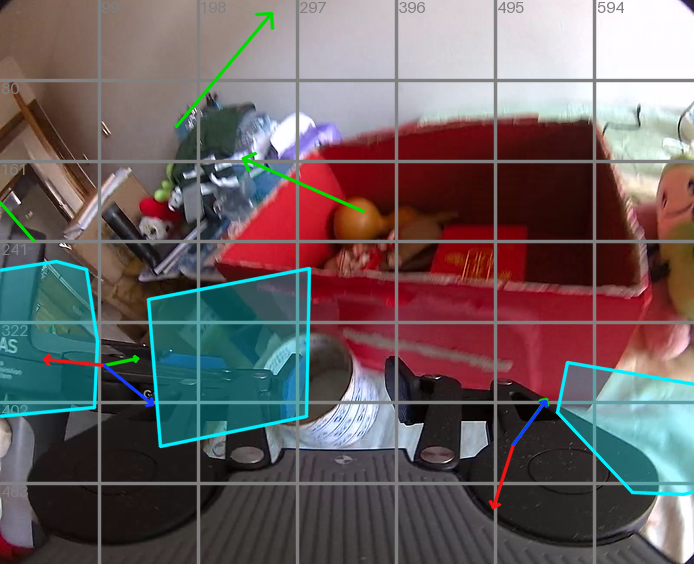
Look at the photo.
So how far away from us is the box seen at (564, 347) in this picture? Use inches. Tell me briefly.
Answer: That's 5.5 inches.
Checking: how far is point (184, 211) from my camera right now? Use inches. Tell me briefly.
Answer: Estimated at 28.0 inches.
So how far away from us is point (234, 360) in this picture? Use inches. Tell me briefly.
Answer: Approximately 56.5 inches.
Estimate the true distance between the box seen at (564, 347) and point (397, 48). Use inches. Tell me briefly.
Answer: roughly 26.1 inches
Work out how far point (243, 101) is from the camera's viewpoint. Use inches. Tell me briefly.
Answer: It's roughly 31.7 inches from the lens.
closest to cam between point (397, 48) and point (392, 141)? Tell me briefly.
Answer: I'd say point (392, 141).
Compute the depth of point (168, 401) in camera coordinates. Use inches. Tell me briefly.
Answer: The camera is 3.0 inches from point (168, 401).
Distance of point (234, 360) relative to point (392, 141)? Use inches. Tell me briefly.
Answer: About 53.7 inches apart.
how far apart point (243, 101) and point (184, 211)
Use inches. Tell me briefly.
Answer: Somewhere around 14.9 inches.
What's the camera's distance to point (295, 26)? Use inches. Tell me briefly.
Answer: The camera is 22.5 inches from point (295, 26).
